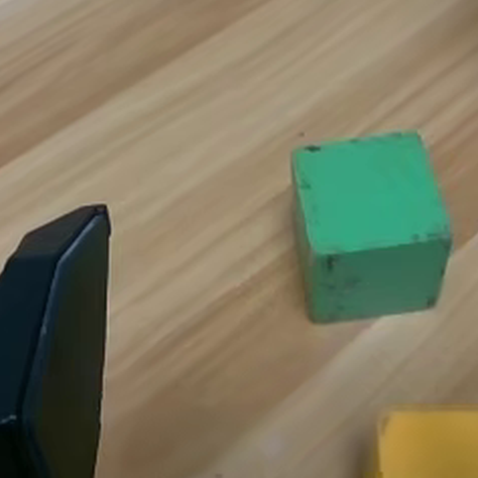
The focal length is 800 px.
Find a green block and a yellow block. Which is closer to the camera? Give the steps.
Green block: at (372, 220), depth ≈ 22.4 cm
Yellow block: at (444, 454), depth ≈ 18.1 cm
Compare the depths: 18.1 < 22.4
Closer: yellow block
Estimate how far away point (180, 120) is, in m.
0.306
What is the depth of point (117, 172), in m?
0.292
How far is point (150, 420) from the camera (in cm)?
23.1
